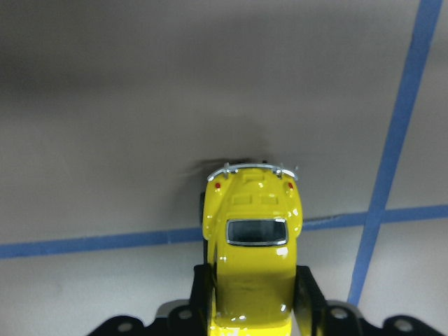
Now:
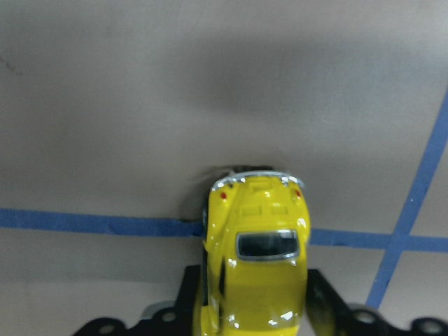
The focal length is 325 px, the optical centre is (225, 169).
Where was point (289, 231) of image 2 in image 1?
moved
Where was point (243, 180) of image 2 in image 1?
moved
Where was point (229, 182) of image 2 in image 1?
moved
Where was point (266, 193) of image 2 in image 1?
moved
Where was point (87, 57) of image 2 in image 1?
out of view
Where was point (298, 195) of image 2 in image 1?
moved
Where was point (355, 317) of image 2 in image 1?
on the gripper
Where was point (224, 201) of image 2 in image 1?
moved
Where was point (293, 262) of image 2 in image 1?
moved
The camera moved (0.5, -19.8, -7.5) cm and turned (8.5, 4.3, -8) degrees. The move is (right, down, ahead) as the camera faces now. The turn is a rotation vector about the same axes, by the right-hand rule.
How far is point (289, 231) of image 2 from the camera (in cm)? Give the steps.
In image 1: it moved, so can't triangulate
Depth ≈ 12.8 cm
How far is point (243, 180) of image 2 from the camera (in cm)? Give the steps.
In image 1: it moved, so can't triangulate
Depth ≈ 14.0 cm
